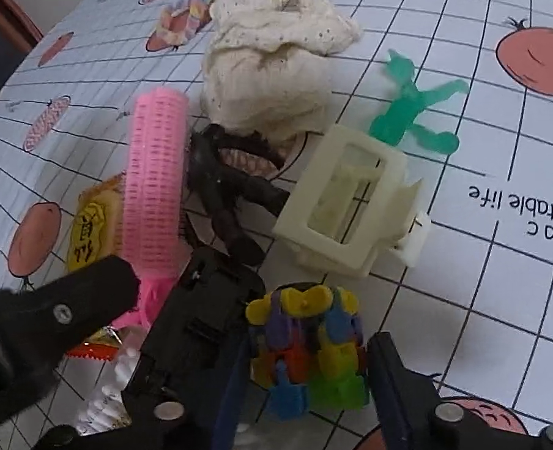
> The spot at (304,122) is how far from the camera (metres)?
0.176 m
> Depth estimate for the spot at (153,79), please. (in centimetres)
26.8 cm
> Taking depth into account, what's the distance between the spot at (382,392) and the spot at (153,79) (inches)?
10.6 in
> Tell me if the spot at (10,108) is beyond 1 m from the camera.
no
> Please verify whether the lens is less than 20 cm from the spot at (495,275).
yes
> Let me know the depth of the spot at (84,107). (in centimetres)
29.7 cm
